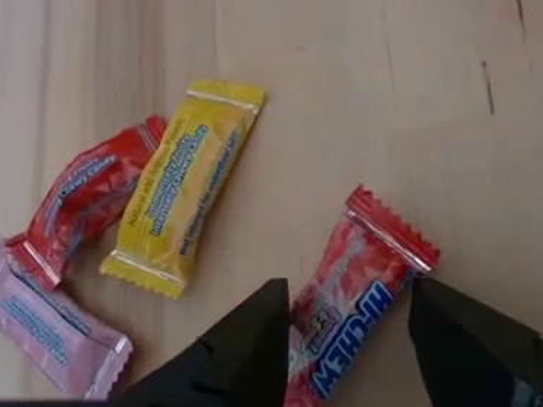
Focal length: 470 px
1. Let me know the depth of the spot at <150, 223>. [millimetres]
The spot at <150, 223> sits about 121 mm away.
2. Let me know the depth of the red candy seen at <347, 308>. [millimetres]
The red candy seen at <347, 308> sits about 97 mm away.
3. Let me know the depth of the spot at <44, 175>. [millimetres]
The spot at <44, 175> sits about 147 mm away.
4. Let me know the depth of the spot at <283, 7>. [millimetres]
The spot at <283, 7> sits about 124 mm away.
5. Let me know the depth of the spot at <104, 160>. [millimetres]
The spot at <104, 160> sits about 128 mm away.
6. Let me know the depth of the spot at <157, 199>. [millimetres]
The spot at <157, 199> sits about 122 mm away.
